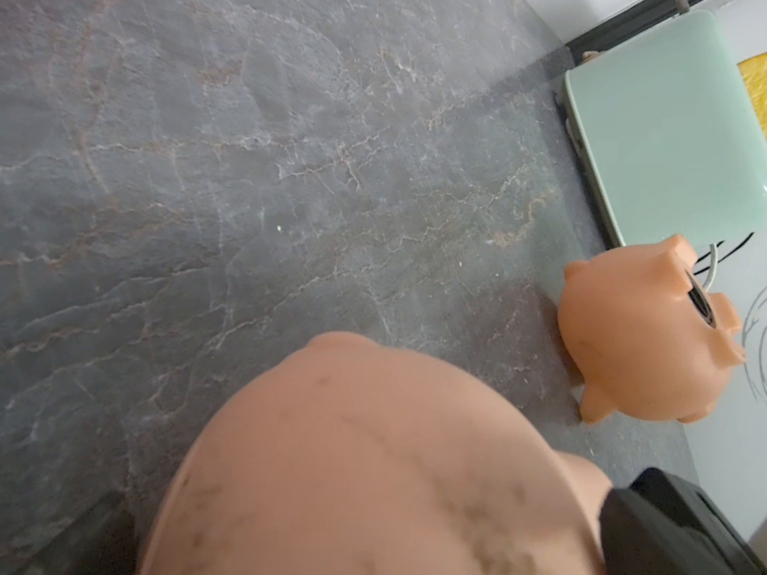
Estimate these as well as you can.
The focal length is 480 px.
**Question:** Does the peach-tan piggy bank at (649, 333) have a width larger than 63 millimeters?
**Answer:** yes

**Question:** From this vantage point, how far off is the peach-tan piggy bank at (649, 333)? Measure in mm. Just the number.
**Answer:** 307

